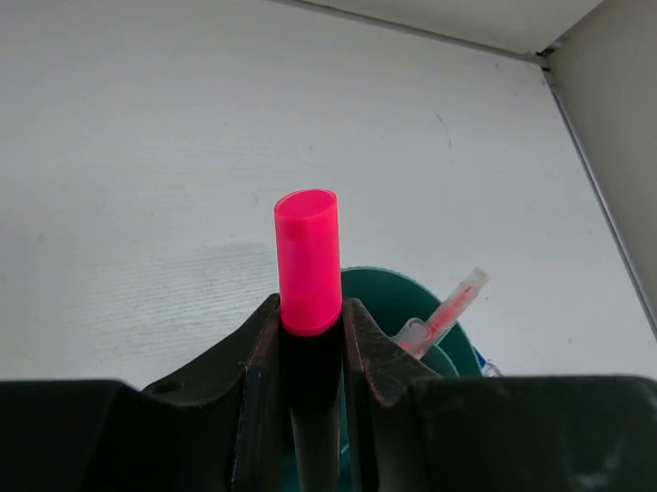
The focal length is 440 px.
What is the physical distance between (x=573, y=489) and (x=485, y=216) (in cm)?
46.5

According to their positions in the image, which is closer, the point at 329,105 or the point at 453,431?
the point at 453,431

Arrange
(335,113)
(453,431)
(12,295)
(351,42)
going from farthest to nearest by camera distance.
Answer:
(351,42), (335,113), (12,295), (453,431)

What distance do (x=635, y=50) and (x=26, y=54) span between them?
73.0 cm

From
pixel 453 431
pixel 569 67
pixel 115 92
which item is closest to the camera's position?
pixel 453 431

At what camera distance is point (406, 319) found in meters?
0.28

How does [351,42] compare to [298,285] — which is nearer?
[298,285]

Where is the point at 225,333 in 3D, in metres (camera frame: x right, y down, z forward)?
(-0.069, 0.059, 0.292)

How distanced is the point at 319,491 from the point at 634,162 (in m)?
0.69

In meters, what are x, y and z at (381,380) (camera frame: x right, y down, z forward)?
(0.009, 0.024, 0.076)

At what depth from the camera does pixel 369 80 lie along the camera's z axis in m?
0.45

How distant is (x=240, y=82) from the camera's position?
373 millimetres

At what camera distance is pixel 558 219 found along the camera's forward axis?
20.94 inches

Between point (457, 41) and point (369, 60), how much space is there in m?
0.18

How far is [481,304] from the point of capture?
416 millimetres

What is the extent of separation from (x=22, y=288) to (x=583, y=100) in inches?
29.84

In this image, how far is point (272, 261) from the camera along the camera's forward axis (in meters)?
0.33

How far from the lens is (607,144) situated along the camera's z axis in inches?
25.61

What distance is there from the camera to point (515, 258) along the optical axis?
1.530 ft

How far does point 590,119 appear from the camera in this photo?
26.32 inches

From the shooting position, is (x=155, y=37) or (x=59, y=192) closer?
(x=59, y=192)

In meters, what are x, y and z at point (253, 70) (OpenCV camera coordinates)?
(-0.065, -0.152, 0.384)

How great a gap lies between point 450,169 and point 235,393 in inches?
16.91
